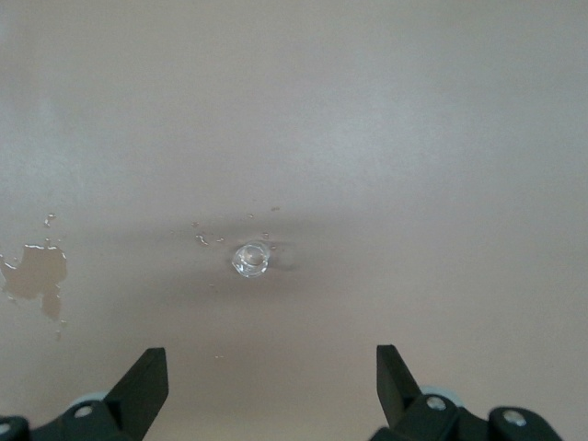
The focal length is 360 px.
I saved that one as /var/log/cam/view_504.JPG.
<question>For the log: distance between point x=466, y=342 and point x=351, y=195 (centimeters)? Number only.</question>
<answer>32.6</answer>
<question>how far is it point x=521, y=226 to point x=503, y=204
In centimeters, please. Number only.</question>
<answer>4.9</answer>
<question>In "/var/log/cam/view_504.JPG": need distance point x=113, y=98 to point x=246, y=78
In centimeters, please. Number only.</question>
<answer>22.0</answer>
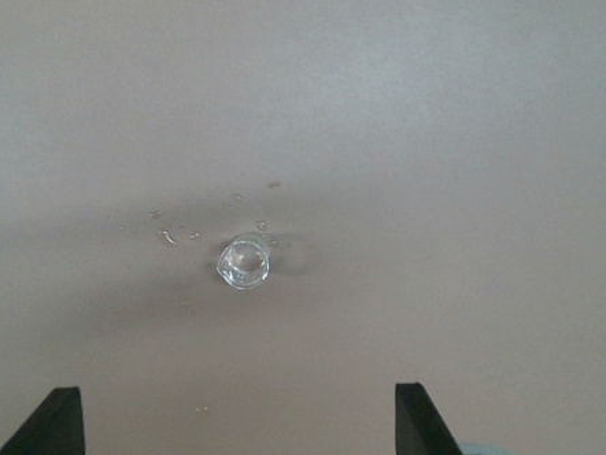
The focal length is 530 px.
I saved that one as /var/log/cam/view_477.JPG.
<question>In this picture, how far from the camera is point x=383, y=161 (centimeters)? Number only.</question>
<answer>59.1</answer>
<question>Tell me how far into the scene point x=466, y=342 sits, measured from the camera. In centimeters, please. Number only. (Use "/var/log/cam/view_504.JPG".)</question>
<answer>61.2</answer>
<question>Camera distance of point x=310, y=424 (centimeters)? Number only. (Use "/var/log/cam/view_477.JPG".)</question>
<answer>64.0</answer>
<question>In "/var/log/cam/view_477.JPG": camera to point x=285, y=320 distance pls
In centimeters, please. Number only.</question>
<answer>61.8</answer>
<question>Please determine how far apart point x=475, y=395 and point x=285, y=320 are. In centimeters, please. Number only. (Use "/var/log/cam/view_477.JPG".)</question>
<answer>23.9</answer>
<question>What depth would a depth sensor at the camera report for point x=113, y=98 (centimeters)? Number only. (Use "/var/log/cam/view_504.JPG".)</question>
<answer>58.1</answer>
